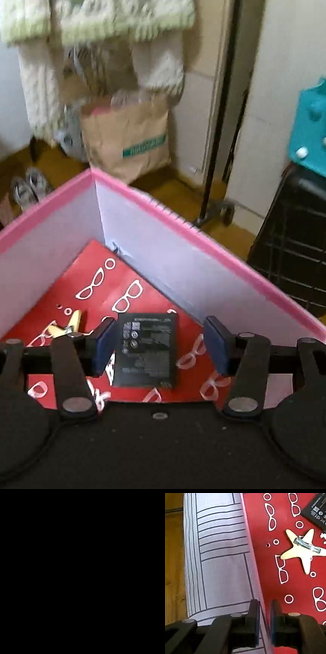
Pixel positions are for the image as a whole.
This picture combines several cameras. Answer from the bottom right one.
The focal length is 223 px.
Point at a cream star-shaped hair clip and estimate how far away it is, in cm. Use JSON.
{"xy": [304, 551], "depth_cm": 24.8}
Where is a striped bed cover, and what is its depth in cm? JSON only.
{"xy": [212, 536], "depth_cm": 28.8}
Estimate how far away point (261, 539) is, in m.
0.255
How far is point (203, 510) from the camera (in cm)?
30.9
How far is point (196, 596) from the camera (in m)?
0.265
